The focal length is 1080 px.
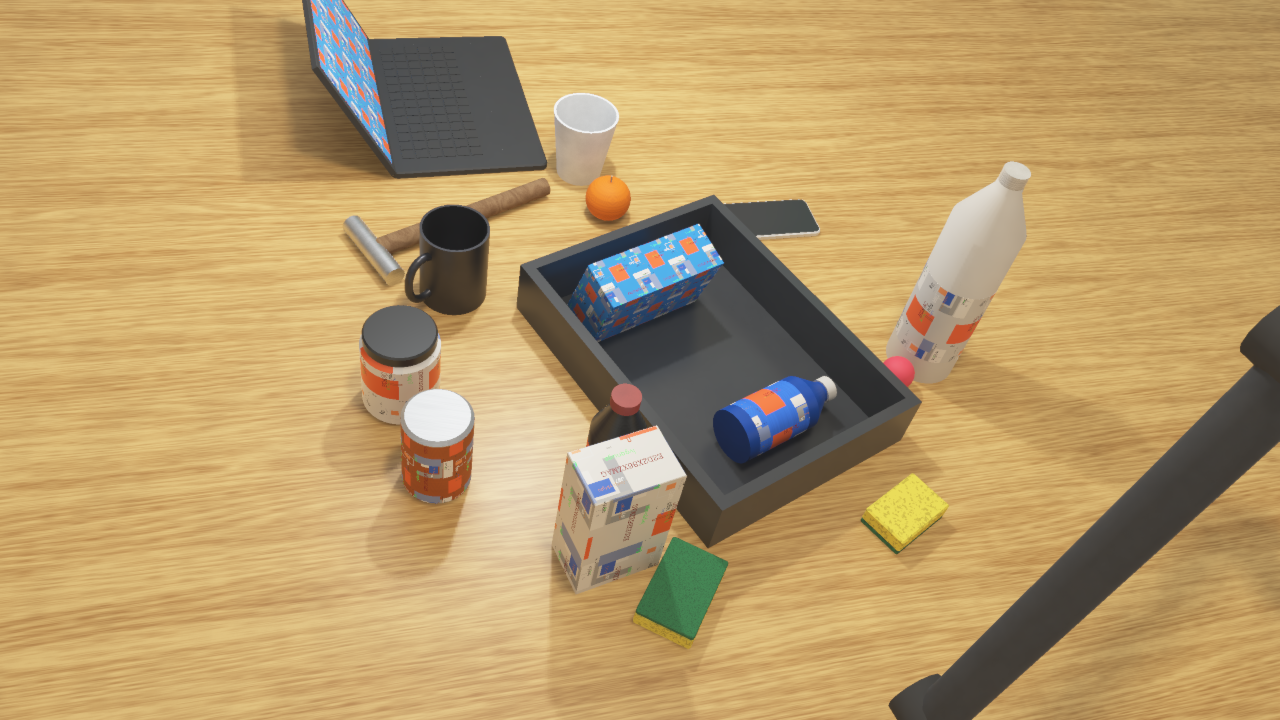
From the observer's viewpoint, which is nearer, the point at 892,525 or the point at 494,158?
the point at 892,525

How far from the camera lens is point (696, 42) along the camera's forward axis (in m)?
1.804

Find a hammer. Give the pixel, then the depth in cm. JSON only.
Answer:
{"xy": [409, 234], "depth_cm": 136.9}

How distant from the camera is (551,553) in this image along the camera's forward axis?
1.126m

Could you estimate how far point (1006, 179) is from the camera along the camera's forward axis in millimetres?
1163

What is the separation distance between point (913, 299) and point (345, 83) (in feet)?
2.546

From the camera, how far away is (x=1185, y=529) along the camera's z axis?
1277mm

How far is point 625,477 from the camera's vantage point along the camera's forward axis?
0.999 m

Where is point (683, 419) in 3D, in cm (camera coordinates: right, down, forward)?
(5.1, 7.0, 126.6)

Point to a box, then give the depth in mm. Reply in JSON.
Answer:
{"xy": [616, 508], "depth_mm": 997}

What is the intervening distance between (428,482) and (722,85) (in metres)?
0.915

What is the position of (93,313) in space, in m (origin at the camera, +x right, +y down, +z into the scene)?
(-0.630, -0.054, 1.240)

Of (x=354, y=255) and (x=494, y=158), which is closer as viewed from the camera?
(x=354, y=255)

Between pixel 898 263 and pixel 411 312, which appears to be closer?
pixel 411 312

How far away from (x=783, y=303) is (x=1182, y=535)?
1.790 feet

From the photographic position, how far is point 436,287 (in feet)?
4.232

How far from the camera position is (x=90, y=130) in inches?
56.67

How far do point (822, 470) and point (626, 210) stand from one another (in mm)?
472

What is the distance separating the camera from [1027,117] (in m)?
1.808
